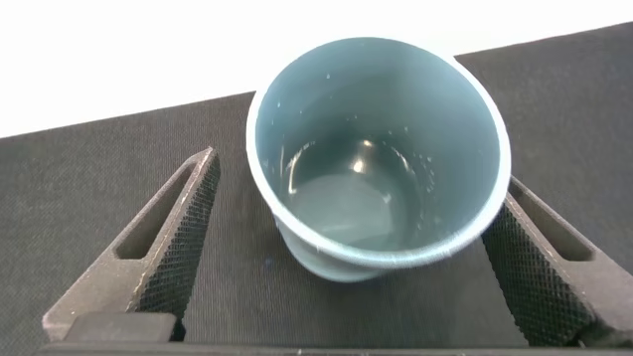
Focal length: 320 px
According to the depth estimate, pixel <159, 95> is 20.3 cm from the camera.
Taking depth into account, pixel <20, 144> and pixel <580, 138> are 34.6 cm apart.
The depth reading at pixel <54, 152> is 18.9 cm.
